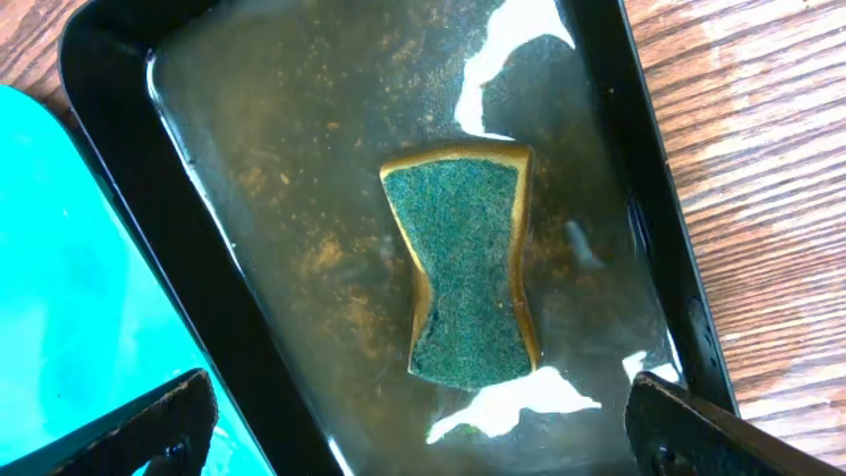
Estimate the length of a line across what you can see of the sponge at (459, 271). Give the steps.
Real size ≈ 9.4 cm
Opposite edges: (455, 146), (464, 387)
Size in the image = √((464 − 455)² + (387 − 146)²) = 241 px
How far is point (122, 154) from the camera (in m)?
0.172
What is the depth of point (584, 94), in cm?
15.7
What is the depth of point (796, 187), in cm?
15.3
